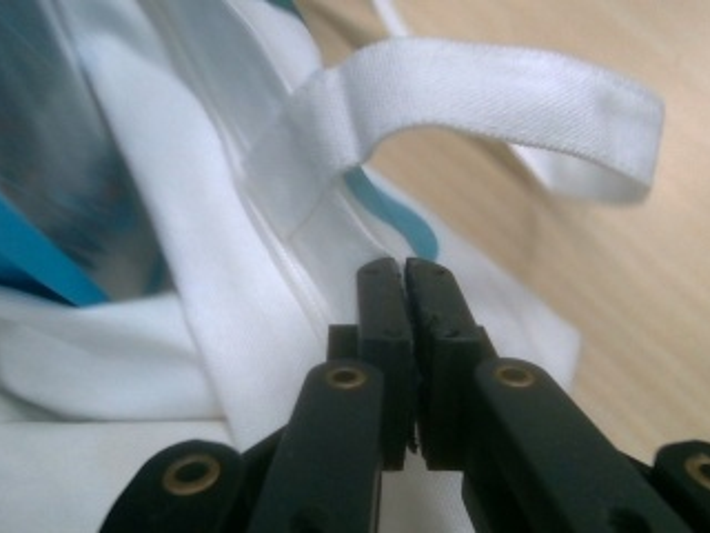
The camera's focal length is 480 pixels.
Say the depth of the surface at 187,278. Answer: 11.0 cm.
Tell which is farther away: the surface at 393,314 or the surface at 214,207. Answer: The surface at 214,207.
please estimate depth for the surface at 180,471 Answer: 5.7 cm.
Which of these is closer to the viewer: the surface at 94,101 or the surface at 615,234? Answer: The surface at 94,101.
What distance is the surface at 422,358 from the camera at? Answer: 8.2 cm.
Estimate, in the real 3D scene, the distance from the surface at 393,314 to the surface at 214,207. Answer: 5.1 cm.
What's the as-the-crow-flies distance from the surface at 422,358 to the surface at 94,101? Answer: 10.6 cm.
